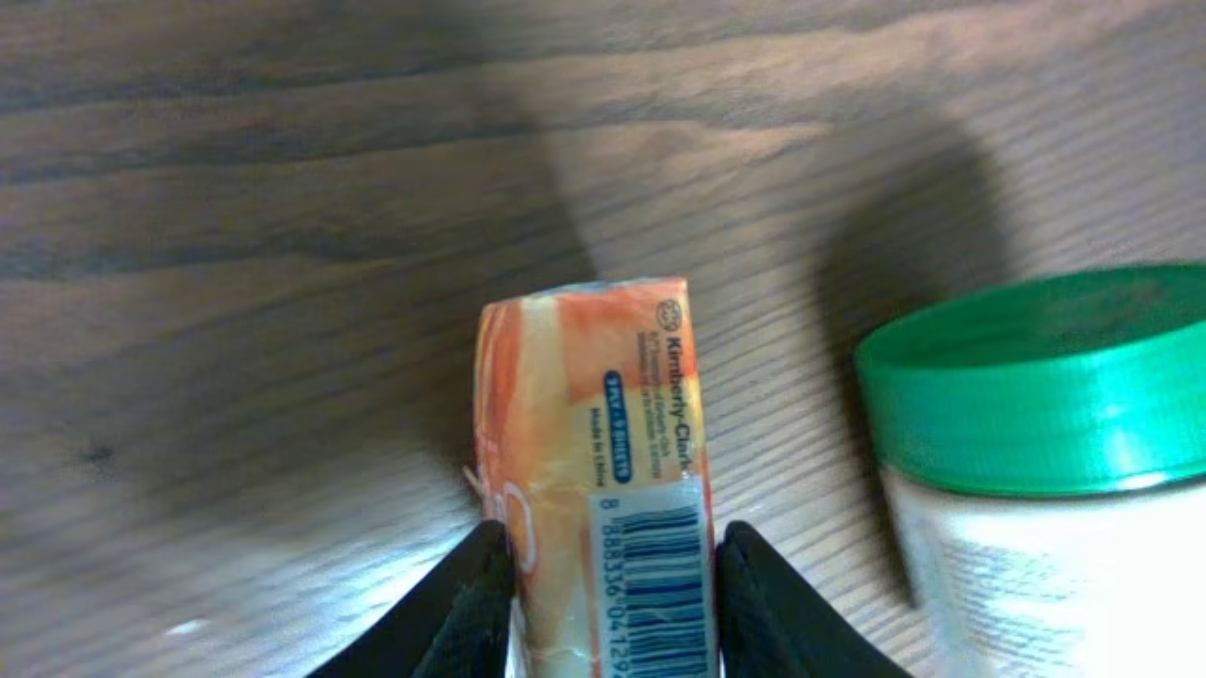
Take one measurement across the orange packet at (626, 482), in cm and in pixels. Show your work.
Real size: about 3.3 cm
Edges: (484, 496), (707, 475)
Apparent size = sqrt((707 - 484)^2 + (496 - 475)^2) = 224 px
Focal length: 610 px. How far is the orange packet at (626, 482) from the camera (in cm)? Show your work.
Distance = focal length * real size / apparent size = 610 * 3.3 / 224 = 9.0 cm
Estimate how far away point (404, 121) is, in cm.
12.1
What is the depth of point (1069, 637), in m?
0.102
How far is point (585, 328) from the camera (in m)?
0.083
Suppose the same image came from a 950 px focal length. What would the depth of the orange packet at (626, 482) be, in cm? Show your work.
Distance = focal length * real size / apparent size = 950 * 3.3 / 224 = 14.0 cm
